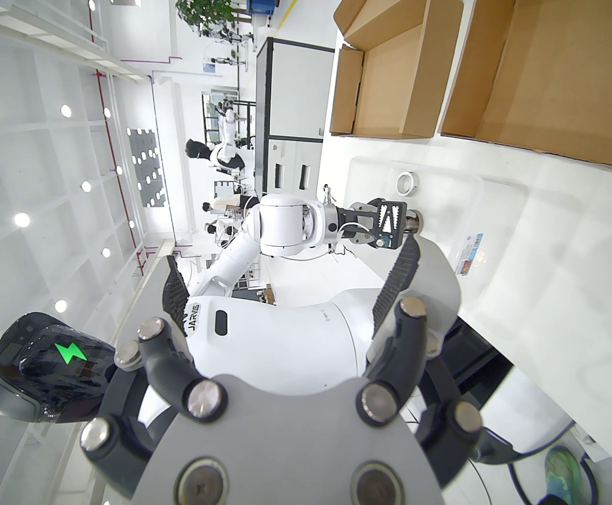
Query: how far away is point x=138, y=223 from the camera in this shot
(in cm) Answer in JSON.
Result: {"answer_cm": 571.6}
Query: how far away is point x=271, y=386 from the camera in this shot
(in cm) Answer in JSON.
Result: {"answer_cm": 39.9}
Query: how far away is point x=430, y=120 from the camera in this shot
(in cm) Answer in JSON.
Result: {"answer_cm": 38.2}
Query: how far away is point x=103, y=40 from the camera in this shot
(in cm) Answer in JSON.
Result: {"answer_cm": 406.6}
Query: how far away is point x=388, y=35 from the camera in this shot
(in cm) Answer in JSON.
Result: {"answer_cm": 46.6}
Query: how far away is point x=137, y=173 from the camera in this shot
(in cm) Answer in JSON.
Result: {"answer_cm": 535.9}
